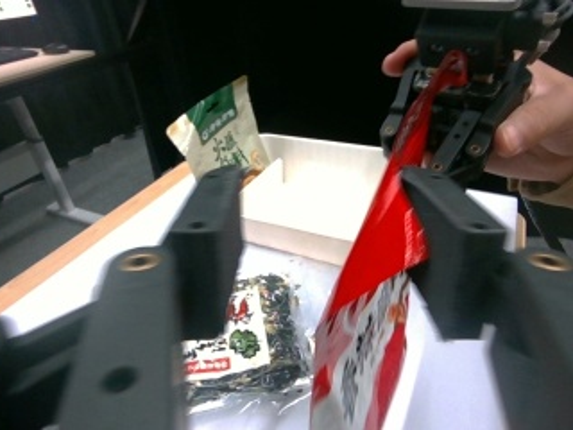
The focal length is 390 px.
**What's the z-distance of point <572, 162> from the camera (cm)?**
26.1 centimeters

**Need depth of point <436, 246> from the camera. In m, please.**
0.091 meters

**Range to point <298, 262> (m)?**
0.457 meters

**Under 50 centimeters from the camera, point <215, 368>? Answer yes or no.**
Yes

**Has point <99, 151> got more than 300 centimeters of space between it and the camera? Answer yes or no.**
No

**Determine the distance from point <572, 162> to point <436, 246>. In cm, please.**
23.8 centimeters

